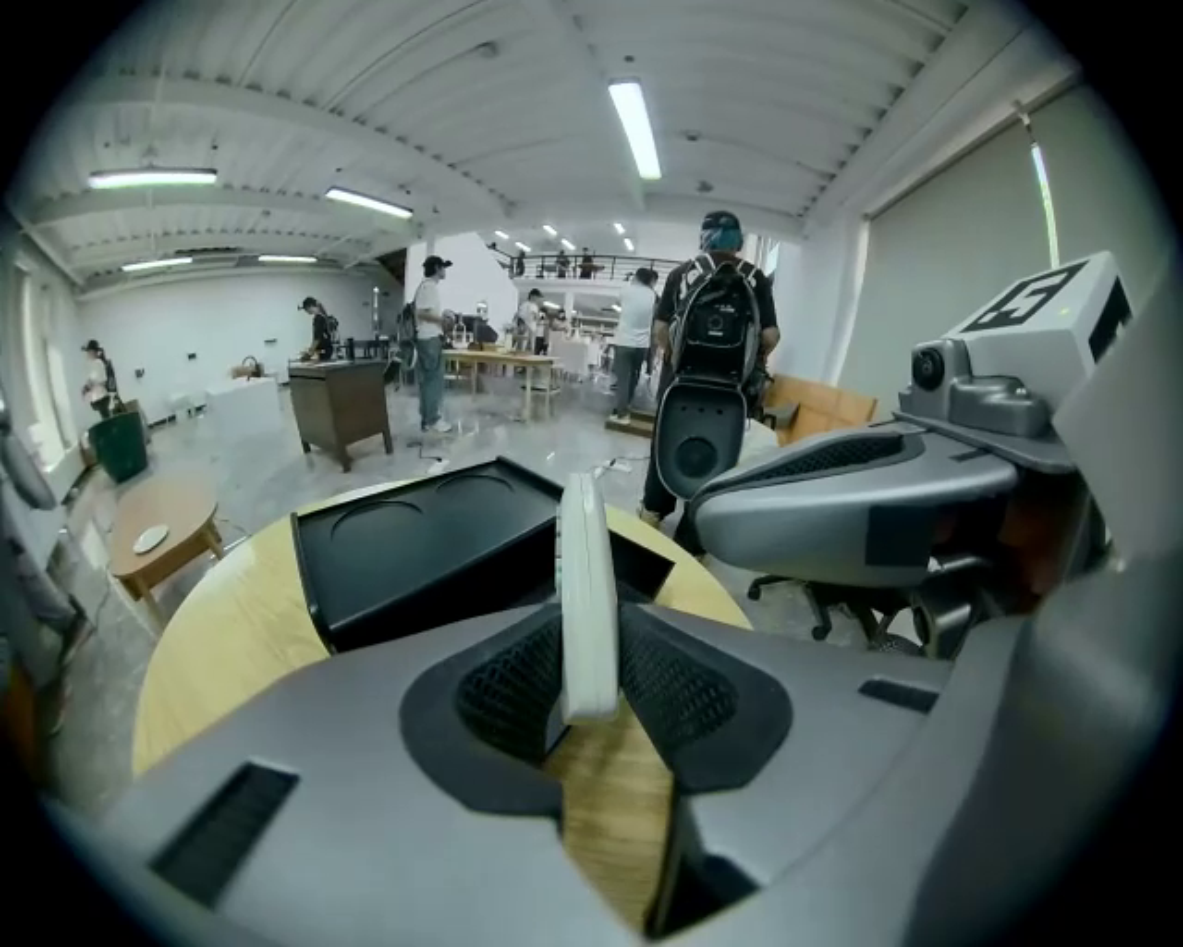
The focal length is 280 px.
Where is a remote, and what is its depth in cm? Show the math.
Position in the image: (585, 589)
Opposite edges: (561, 598), (616, 596)
Span in the image = √((616 - 561)² + (598 - 596)²) = 55 px
Actual span ≈ 2.0 cm
Depth = focal length × actual span / span in the image = 280 × 2.0 / 55 = 10.2 cm
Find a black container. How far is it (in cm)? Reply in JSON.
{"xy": [439, 544], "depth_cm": 21.0}
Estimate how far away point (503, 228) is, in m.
3.466
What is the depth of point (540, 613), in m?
0.090
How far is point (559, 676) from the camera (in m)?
0.088
